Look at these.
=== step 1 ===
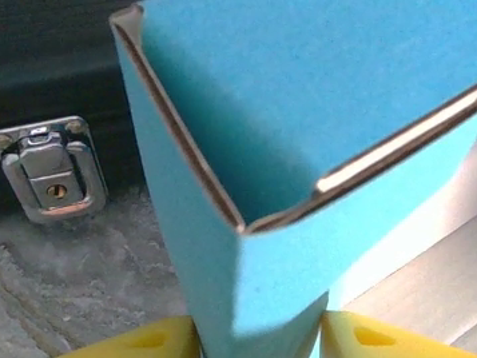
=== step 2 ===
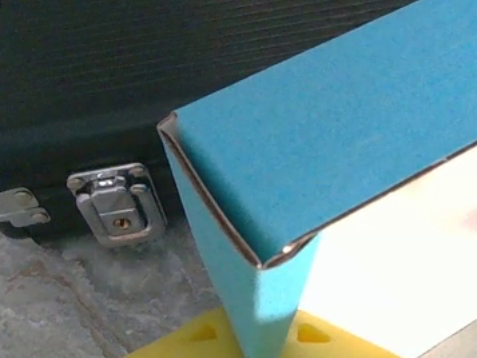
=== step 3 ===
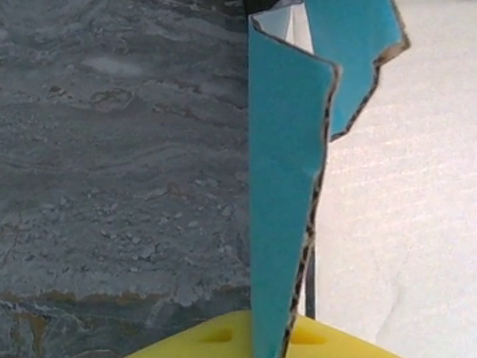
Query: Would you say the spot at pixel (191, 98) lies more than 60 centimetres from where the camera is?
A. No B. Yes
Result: A
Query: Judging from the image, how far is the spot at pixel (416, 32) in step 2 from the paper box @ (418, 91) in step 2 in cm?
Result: 1.1 centimetres
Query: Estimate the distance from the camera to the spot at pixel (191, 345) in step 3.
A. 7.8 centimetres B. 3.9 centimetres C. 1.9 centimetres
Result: A
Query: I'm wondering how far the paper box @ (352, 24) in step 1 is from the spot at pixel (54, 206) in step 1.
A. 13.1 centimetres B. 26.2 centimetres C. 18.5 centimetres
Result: A
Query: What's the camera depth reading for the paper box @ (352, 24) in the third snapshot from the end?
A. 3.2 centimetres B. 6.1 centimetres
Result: B
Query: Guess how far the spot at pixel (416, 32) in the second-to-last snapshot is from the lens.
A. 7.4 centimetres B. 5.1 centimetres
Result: A
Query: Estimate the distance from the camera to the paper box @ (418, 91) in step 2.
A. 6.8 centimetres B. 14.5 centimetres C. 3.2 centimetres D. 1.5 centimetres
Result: A
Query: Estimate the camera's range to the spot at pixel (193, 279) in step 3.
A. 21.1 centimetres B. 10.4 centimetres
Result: A
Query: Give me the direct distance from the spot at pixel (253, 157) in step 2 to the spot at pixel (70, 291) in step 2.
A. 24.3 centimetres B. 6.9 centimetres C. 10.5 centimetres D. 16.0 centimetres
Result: D
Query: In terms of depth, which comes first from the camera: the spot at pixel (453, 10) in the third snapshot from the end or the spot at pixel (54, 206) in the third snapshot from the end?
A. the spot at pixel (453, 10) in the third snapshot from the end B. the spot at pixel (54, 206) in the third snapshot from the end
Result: A
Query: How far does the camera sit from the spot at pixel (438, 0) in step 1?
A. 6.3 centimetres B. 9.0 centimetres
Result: A
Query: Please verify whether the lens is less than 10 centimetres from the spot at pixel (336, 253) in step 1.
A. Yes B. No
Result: A
